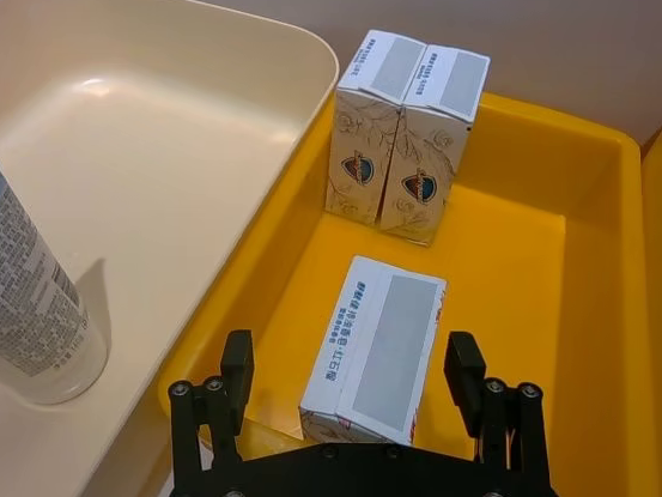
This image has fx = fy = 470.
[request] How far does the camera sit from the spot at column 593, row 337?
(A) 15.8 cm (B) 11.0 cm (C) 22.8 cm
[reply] C
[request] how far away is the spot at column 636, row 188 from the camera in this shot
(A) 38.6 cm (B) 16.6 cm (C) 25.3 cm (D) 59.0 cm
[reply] C
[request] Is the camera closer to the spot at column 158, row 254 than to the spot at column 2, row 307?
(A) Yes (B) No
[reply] B
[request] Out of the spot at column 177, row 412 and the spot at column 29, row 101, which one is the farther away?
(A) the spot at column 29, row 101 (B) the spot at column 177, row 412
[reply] A
